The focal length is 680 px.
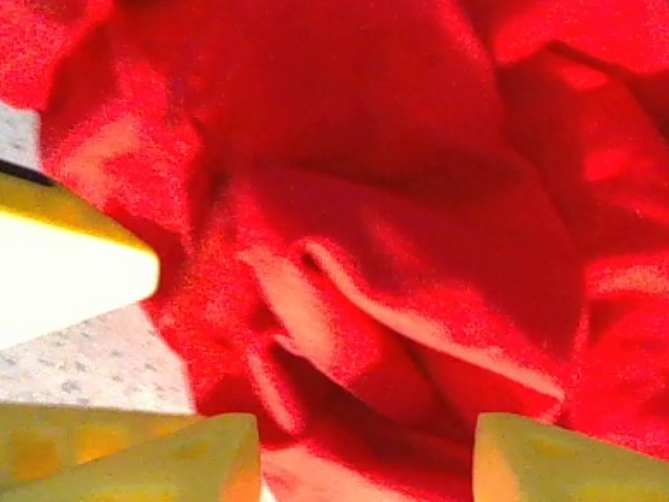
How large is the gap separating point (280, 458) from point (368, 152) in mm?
85

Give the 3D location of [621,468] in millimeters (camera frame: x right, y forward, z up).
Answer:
(31, 74, -24)

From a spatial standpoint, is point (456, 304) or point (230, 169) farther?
point (230, 169)

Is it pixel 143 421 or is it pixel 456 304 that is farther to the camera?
pixel 456 304

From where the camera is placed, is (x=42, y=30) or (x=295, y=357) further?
(x=42, y=30)

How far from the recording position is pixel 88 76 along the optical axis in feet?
0.83

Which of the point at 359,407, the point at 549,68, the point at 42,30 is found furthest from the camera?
the point at 42,30

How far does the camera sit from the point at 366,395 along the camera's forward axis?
174 mm

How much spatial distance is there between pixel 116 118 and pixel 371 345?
0.13 meters

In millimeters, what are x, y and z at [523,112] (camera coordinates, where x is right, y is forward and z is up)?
(60, 211, 44)

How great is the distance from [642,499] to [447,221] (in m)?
0.12

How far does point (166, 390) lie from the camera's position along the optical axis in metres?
0.29

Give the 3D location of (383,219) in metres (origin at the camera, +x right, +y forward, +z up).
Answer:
(0.012, 0.162, 0.008)

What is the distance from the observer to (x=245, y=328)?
169mm

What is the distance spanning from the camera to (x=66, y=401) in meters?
0.30

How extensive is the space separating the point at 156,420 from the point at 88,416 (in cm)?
1.3

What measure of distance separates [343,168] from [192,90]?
0.05 meters

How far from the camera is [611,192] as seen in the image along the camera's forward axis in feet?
0.66

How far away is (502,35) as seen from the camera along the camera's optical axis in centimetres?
18.1

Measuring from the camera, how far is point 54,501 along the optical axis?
2.80 inches

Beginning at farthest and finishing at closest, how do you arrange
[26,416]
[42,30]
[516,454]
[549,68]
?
[42,30]
[549,68]
[26,416]
[516,454]

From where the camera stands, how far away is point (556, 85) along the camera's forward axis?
0.20 metres
